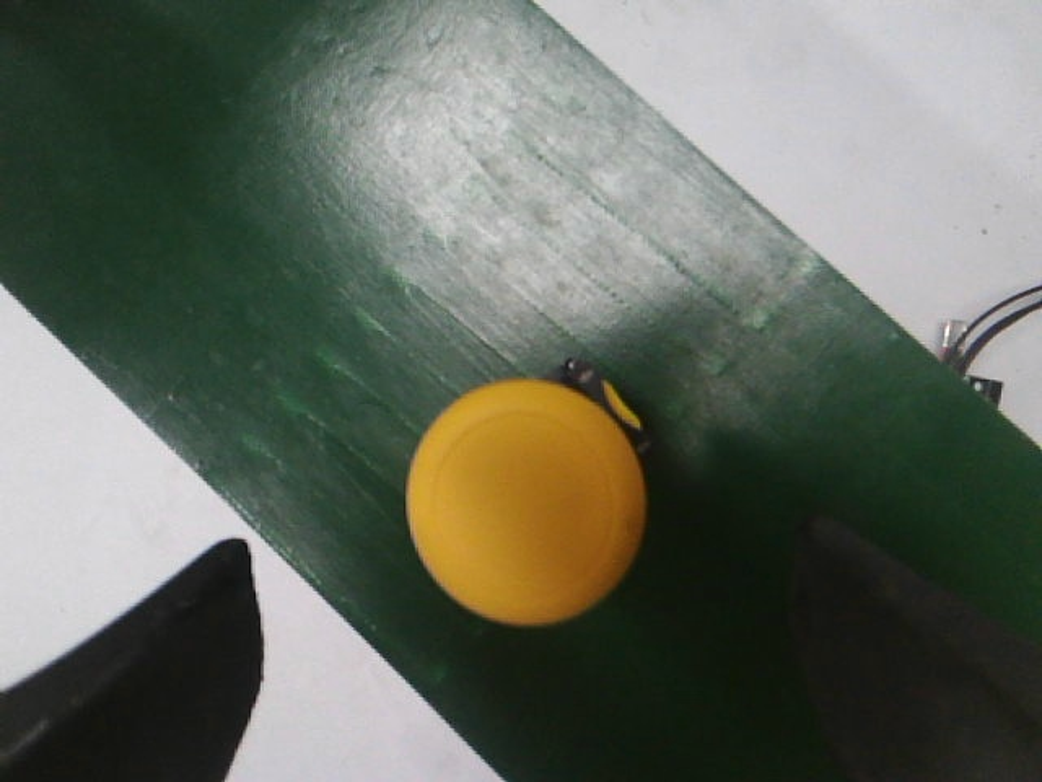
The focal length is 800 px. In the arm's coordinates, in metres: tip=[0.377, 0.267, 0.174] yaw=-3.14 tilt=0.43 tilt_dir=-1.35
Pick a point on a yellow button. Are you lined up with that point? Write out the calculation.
Yellow button: pixel (526, 500)
Where the gripper would land: (537, 575)
Gap right in the image: about -0.002 m
Gap up in the image: about 0.012 m
Image right, in the arm's axes = (cos(yaw), sin(yaw)) = (cos(-3.14), sin(-3.14)) = (-1.000, -0.002)
Image up, in the arm's axes = (-sin(yaw), cos(yaw)) = (0.002, -1.000)
Move = gap right * image right + gap up * image up = -0.002 * (-1.000, -0.002) + 0.012 * (0.002, -1.000) = (0.002, -0.012) m
New position = tip + move = (0.377, 0.267) + (0.002, -0.012) = (0.379, 0.255) m
Distance to move = sqrt(0.002^2 + (-0.012)^2) = 0.012 m
Lined up (within 0.02 m)? 0.012 < 0.02, so yes
